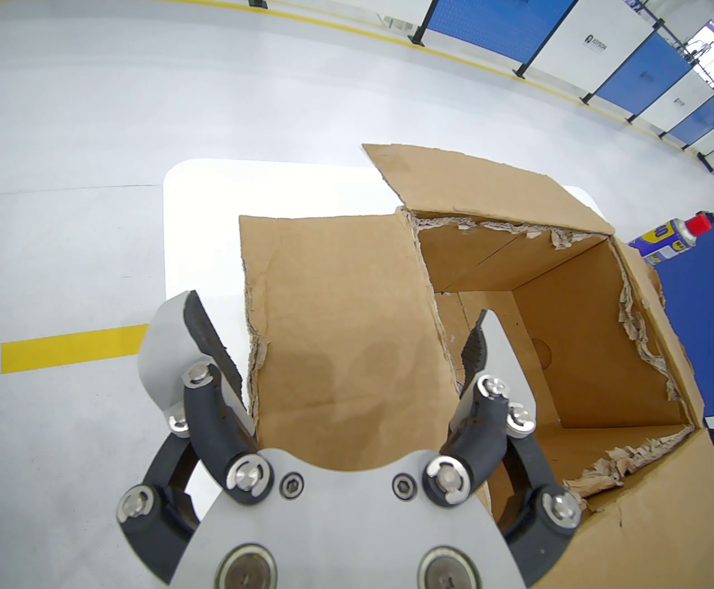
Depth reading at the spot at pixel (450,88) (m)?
2.13 metres
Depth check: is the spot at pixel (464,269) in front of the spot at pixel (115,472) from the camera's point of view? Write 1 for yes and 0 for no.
1
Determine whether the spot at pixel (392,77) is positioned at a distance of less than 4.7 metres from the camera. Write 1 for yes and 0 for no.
1
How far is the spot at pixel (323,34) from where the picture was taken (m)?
1.92 metres
